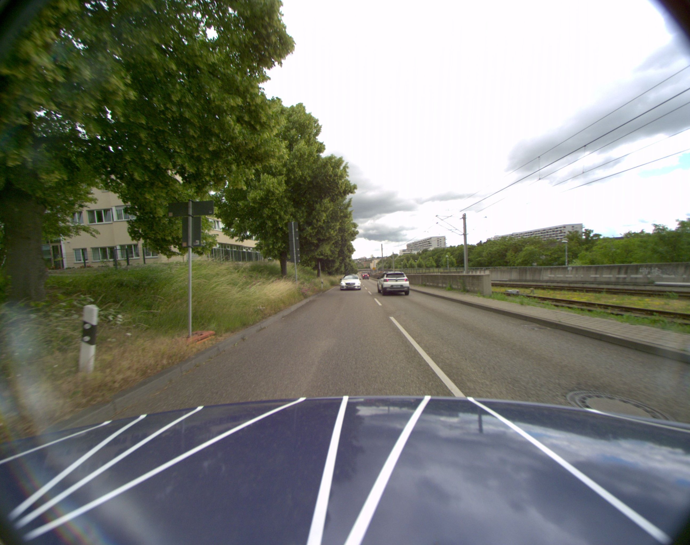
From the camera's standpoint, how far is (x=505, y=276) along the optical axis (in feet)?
90.5

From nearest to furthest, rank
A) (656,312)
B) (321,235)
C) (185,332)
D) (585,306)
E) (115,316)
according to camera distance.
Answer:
1. (185,332)
2. (115,316)
3. (656,312)
4. (585,306)
5. (321,235)

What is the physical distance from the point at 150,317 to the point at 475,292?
559 inches

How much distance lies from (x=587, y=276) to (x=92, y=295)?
28.2 meters

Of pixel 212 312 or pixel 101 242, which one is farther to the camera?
pixel 101 242

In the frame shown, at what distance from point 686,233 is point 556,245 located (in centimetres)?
4992

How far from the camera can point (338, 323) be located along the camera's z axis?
7.94 metres

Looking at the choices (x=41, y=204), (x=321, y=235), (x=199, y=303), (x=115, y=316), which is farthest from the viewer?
(x=321, y=235)

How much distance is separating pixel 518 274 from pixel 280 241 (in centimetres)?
2455

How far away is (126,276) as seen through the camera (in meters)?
9.28

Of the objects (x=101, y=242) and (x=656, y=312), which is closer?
(x=656, y=312)

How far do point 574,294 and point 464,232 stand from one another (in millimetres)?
11454

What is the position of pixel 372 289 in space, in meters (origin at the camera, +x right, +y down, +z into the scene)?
(2.62, 1.39, 24.33)

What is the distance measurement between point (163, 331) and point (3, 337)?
2207 mm

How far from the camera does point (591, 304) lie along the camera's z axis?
11.8 m

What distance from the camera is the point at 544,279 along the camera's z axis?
22.3m

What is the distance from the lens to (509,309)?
8849 millimetres

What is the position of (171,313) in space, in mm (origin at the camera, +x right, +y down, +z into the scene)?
(-4620, 1007, 6393)

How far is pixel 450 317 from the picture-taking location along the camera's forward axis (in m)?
8.46

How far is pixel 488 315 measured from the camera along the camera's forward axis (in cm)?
862

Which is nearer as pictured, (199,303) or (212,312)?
(212,312)

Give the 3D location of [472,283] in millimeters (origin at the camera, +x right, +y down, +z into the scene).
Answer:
(6993, 449, 13379)

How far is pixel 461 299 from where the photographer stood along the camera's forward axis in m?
12.1
